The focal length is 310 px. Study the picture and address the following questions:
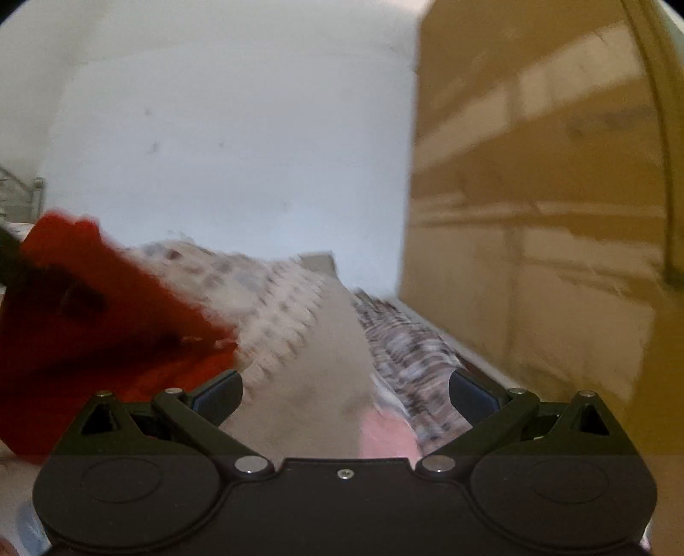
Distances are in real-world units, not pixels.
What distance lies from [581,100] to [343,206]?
4.020 feet

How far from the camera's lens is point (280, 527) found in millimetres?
40

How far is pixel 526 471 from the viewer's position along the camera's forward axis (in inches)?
1.91

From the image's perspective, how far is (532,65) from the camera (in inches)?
20.67

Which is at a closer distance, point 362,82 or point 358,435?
point 358,435

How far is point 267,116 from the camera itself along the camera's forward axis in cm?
141.6

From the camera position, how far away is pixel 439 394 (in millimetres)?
419

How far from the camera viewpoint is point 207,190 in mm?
1441

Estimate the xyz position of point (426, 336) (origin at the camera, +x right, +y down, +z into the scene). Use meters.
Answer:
(0.163, 0.085, 0.629)

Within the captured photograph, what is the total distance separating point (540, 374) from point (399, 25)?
1942 millimetres

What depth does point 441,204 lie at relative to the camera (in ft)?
3.620

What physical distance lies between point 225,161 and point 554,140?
1.430m

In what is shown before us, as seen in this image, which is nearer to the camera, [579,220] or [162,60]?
[579,220]

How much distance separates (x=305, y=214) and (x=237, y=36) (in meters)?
1.171

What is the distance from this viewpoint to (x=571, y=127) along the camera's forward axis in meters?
0.447

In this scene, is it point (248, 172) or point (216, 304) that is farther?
point (248, 172)

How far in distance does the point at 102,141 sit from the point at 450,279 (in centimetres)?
195.7

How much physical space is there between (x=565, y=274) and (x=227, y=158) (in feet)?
4.955

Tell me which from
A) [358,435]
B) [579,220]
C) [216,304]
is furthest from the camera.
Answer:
[216,304]

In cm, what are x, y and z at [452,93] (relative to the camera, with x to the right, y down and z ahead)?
(40.0, -75.0, 97.9)

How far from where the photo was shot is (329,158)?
1489 millimetres

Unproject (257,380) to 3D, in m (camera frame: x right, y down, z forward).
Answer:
(-0.104, 0.101, 0.358)

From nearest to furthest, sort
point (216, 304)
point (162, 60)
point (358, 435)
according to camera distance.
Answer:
point (358, 435), point (216, 304), point (162, 60)
